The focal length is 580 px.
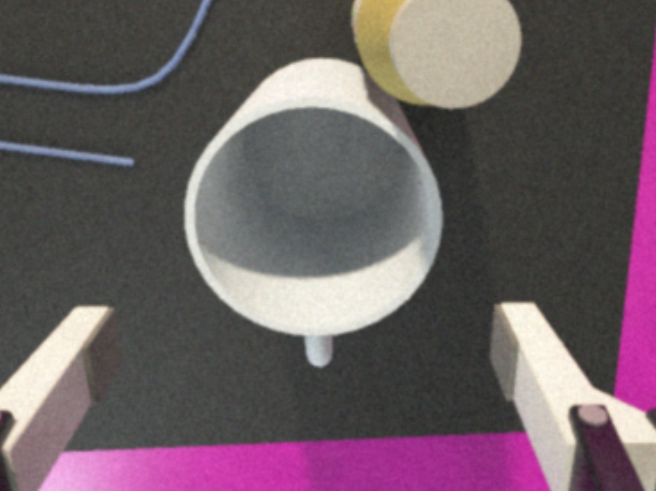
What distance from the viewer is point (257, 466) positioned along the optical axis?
37.3 cm

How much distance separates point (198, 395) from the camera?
351 mm

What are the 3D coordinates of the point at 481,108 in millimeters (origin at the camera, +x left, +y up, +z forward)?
(-76, 68, 276)

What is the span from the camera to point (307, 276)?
24.2 cm

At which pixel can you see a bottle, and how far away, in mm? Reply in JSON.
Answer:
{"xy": [436, 33], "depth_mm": 130}

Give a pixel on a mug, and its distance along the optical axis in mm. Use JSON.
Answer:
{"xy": [314, 205], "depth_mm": 295}

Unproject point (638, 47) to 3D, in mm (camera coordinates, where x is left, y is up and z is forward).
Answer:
(-149, 94, 262)

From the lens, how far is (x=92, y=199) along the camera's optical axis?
301 millimetres

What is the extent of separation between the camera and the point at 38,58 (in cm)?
27.2

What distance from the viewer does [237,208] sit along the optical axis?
25.1 cm

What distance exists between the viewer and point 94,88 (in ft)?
0.90

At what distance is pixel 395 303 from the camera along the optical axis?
0.20 m
